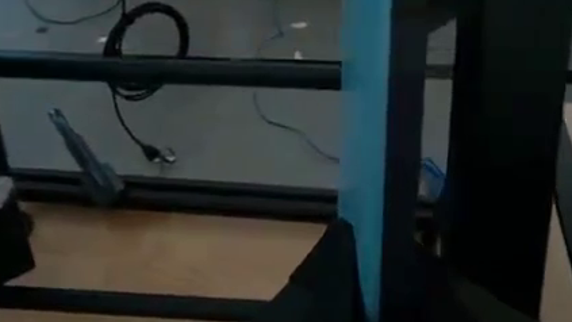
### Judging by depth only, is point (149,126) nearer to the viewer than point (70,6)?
Yes.

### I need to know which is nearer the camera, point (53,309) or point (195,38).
point (53,309)

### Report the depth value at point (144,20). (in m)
1.63

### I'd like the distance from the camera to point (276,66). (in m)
0.23

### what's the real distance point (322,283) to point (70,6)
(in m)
2.08

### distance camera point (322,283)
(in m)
0.07

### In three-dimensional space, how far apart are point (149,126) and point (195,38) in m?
0.46

